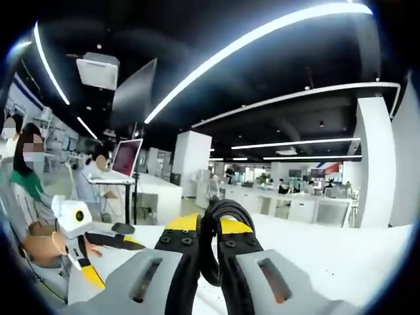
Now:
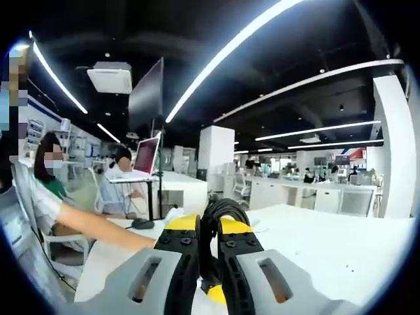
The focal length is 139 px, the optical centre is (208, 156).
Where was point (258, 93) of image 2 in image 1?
[240, 103]
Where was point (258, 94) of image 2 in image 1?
[240, 104]
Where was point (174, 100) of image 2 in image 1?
[155, 101]
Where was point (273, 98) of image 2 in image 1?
[255, 110]
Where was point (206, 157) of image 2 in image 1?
[181, 161]
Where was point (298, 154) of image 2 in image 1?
[273, 165]
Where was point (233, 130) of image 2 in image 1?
[210, 137]
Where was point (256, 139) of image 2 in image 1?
[232, 148]
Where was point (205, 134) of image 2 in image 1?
[182, 138]
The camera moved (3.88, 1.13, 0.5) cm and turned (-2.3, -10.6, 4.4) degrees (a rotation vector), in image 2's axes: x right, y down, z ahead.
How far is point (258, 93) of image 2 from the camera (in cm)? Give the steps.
In image 1: (240, 103)
Lens distortion: too large to triangulate
Depth by eye ≈ 291.7 cm
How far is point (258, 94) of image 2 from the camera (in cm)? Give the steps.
In image 1: (240, 104)
Lens distortion: too large to triangulate
Depth by eye ≈ 297.0 cm
